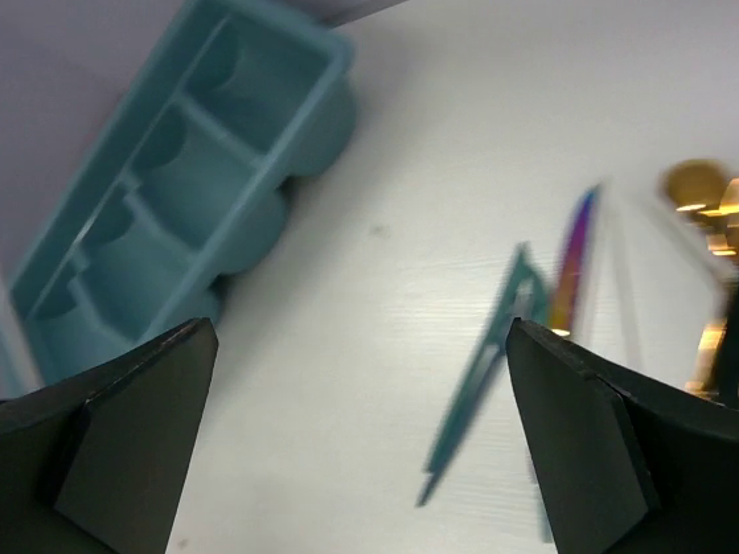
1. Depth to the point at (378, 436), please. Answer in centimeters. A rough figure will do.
43
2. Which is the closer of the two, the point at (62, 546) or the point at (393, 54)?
point at (62, 546)
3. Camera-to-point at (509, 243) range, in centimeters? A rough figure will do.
41
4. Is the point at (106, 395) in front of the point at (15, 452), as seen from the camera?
no
